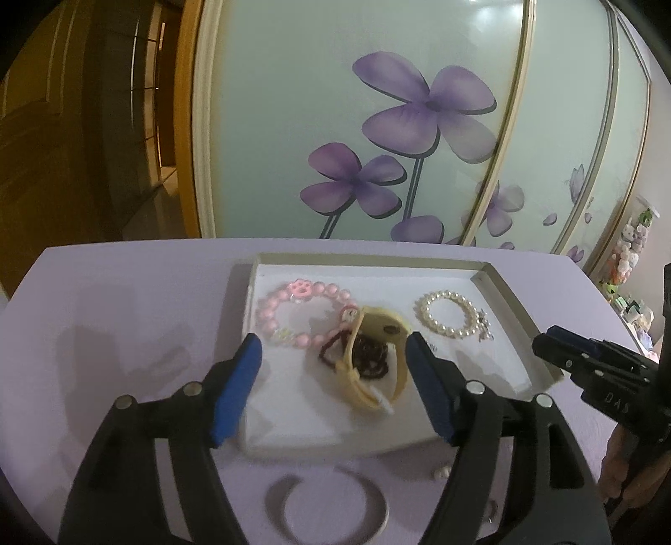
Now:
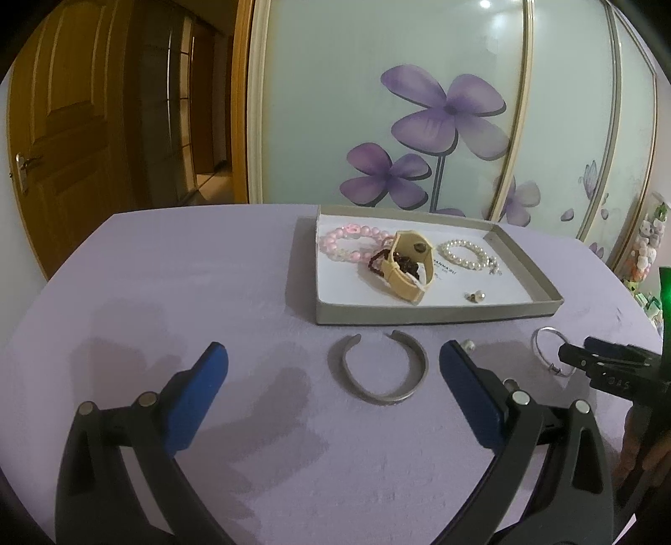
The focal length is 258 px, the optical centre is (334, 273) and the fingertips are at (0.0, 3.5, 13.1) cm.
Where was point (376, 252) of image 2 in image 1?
[331, 335]
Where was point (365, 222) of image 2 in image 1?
[318, 276]
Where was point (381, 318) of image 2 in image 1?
[330, 455]
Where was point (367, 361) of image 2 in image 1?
[312, 509]
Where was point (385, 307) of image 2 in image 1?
[334, 443]
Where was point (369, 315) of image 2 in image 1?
[314, 453]
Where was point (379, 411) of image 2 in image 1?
out of view
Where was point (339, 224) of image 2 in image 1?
[285, 277]
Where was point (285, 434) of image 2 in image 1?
out of view
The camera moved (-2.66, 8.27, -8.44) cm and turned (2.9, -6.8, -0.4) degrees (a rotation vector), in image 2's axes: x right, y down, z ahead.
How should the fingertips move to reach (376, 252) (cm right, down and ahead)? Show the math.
In image 1: (331, 335)
Lens distortion: small
Corrected for the turn = (331, 335) rotated by (-2.9, 6.8, 0.4) degrees = (361, 349)
Shift in y = 349 − 252 = 97 px
Pixels from centre = 349 − 273 = 76 px
Depth = (focal length × move down − pixels from centre × move ahead) / shift = (258 × 8.27 − 76 × (-8.44)) / 97 = (2133.66 − (-641.44)) / 97 = 2775.1 / 97 = 28.6 cm
Right of the camera = (x − centre x) × depth / focal length = (376 − 334) × 28.6 / 258 = 4.7 cm
Down from the camera = (y − centre y) × depth / focal length = (252 − 273) × 28.6 / 258 = -2.3 cm
Offset = (right, down, depth) − fingertips = (4.7, -2.3, 28.6) − (0.0, 3.5, 13.1) = (4.7, -5.8, 15.5) cm
Would the fingertips close on that exact spot? no
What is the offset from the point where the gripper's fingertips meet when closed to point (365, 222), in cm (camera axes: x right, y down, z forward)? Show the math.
In image 1: (318, 276)
Lens distortion: small
Corrected for the turn = (318, 276) rotated by (-2.9, 6.8, 0.4) degrees = (349, 289)
Shift in y = 289 − 222 = 67 px
Pixels from centre = 289 − 273 = 16 px
Depth = (focal length × move down − pixels from centre × move ahead) / shift = (258 × 8.27 − 16 × (-8.44)) / 67 = (2133.66 − (-135.04)) / 67 = 2268.7 / 67 = 33.9 cm
Right of the camera = (x − centre x) × depth / focal length = (365 − 334) × 33.9 / 258 = 4.1 cm
Down from the camera = (y − centre y) × depth / focal length = (222 − 273) × 33.9 / 258 = -6.7 cm
Offset = (right, down, depth) − fingertips = (4.1, -6.7, 33.9) − (0.0, 3.5, 13.1) = (4.1, -10.2, 20.8) cm
Would the fingertips close on that exact spot? no
